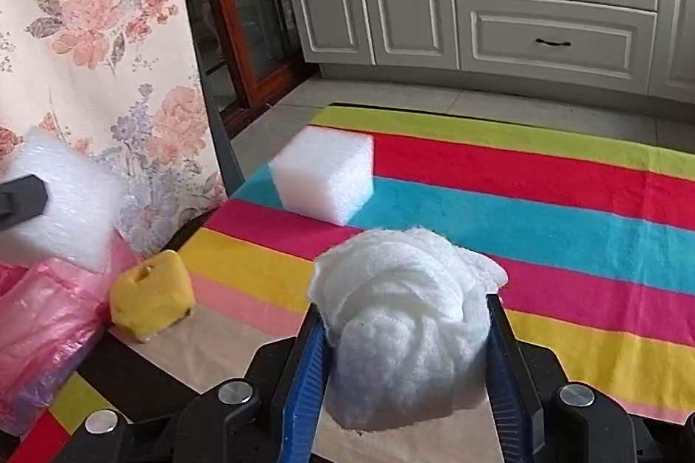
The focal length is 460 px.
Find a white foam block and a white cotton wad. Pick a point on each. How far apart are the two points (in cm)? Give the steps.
White foam block: pixel (321, 174), depth ≈ 33.9 cm
White cotton wad: pixel (403, 301), depth ≈ 10.2 cm
Gap in the image plane ≈ 7.4 cm
Depth gap = 33.9 − 10.2 = 23.7 cm
Straight-line distance = √(gap in the image plane² + depth gap²) = √(7.4² + 23.7²) = 24.8 cm
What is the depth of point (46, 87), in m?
0.425
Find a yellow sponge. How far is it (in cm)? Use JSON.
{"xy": [149, 294], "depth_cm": 28.6}
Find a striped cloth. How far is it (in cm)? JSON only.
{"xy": [681, 284], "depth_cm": 26.8}
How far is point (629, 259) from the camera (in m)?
0.293
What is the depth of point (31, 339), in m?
0.229
